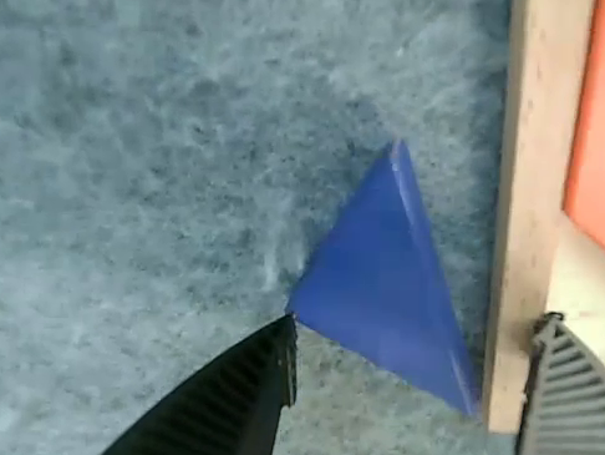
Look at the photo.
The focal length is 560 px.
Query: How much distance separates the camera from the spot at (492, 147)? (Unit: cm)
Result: Approx. 10.1 centimeters
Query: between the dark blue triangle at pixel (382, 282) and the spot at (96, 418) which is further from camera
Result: The spot at (96, 418)
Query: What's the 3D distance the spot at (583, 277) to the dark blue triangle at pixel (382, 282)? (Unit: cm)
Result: Approx. 4.0 centimeters
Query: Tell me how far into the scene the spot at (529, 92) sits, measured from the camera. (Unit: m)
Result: Approx. 0.087 meters
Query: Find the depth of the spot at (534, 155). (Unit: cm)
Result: Approx. 9.2 centimeters
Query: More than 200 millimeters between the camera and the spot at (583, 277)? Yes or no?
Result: No
